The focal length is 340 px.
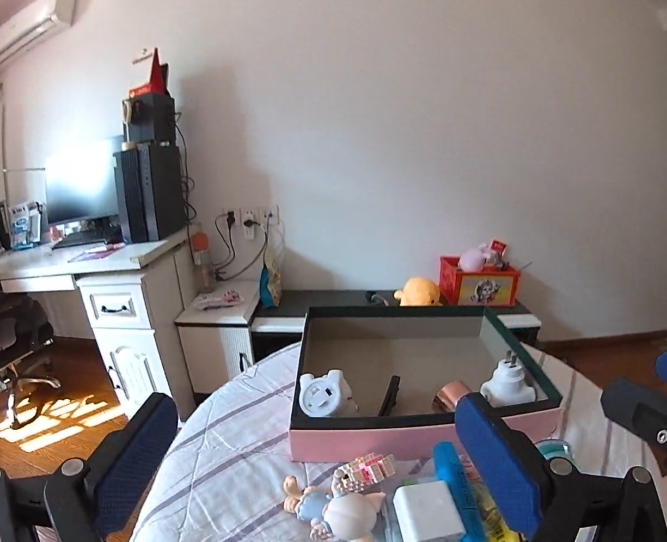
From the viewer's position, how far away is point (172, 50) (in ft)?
3.904

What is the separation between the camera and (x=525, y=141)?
52.53 inches

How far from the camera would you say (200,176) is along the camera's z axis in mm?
1370

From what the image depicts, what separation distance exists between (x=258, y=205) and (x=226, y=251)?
0.252 m

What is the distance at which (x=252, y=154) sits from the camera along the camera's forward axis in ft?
4.437

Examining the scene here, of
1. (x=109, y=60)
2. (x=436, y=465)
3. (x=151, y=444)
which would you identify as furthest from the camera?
(x=109, y=60)

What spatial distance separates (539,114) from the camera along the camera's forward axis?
4.233 ft

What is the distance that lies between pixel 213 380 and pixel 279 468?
1097 millimetres

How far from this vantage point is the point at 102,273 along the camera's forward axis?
92.5 centimetres

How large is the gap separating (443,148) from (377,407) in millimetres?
1298

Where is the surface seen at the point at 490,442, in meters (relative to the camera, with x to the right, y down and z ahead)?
(0.046, 0.048, 0.080)

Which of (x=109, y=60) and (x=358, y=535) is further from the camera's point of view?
(x=109, y=60)

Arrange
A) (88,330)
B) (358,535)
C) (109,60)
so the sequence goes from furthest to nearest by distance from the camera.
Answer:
(88,330), (109,60), (358,535)

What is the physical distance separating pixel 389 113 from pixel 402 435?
52.72 inches

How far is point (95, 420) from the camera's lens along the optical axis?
43.70 inches

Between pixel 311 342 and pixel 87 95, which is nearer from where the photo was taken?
pixel 311 342

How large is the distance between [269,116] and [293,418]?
1.326 meters

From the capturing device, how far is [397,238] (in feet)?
4.818

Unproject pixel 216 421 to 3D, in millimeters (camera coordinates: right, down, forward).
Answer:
(-126, 163, 323)

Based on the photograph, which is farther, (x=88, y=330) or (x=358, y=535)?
(x=88, y=330)

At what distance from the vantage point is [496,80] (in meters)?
1.256

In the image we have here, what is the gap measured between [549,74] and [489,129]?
0.540 meters

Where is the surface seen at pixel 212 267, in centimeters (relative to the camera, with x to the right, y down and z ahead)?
(-54.3, -2.0, 143.9)
